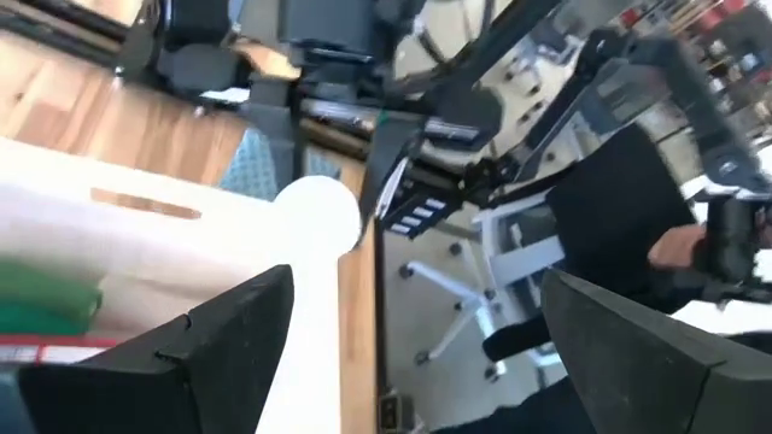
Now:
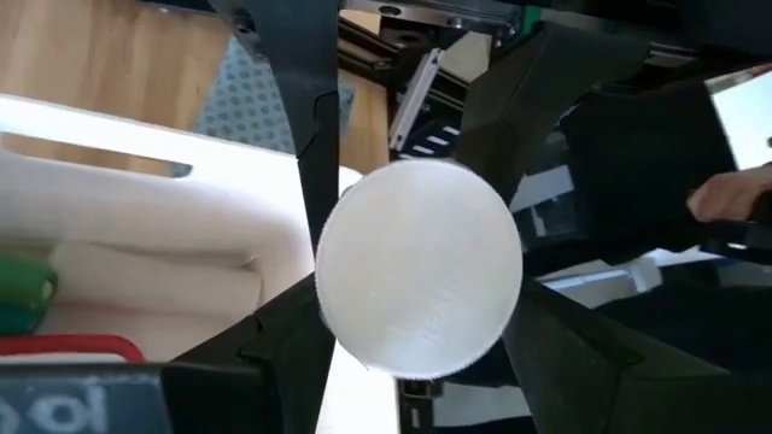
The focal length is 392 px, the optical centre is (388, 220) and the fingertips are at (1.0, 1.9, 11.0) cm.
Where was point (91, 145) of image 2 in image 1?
[142, 195]
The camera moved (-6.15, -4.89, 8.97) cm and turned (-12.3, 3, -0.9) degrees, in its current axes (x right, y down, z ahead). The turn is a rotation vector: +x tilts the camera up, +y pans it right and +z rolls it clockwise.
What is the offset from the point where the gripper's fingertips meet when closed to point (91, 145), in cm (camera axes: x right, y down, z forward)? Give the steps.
In image 1: (142, 195)
Lens distortion: small
With the camera's turn undone = (142, 195) rotated by (12.3, -3, 0.9) degrees = (103, 101)
Shift in y = 101 - 145 = -44 px
Pixels from centre = 101 - 220 = -119 px
Depth = (focal length * move down - pixels from centre * move ahead) / shift = (392 * (-4.89) - (-119) * 8.97) / (-44) = (-1916.88 - (-1067.43)) / (-44) = -849.45 / (-44) = 19.3 cm
Right of the camera ≈ -14.9 cm
Down from the camera ≈ -3.8 cm
From the fingertips = (right, down, depth) - fingertips = (-14.9, -3.8, 19.3) - (1.0, 1.9, 11.0) = (-15.9, -5.7, 8.3) cm
Between the fingers? no
